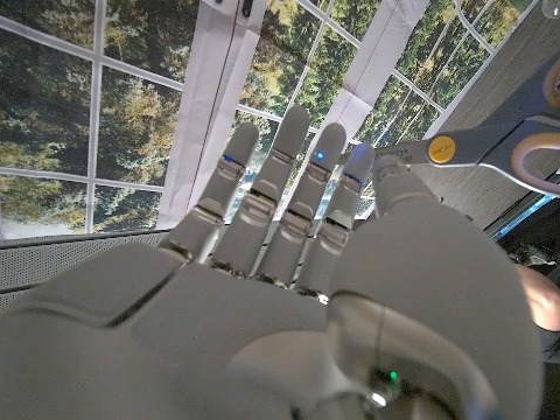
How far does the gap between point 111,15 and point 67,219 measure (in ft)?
1.124

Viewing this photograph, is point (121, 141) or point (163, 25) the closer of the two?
point (163, 25)

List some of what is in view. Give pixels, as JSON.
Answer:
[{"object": "scissors", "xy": [533, 139]}]

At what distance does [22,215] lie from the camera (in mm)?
499

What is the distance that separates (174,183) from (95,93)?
0.189 m

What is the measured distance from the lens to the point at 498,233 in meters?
1.523

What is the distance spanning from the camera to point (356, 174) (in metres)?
0.130

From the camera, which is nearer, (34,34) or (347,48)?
(34,34)

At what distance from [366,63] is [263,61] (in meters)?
0.270

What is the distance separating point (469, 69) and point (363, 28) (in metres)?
0.524

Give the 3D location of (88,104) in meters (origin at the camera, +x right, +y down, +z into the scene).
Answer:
(-0.295, -0.151, 0.443)

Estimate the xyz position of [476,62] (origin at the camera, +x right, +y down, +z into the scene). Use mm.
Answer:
(645, -445, 803)

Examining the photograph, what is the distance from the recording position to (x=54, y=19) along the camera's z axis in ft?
1.244

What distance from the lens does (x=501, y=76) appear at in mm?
1279

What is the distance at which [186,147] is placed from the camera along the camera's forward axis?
0.540m

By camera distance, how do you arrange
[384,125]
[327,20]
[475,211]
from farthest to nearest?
1. [475,211]
2. [384,125]
3. [327,20]

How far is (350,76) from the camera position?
0.611 metres

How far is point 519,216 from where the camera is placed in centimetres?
141.4
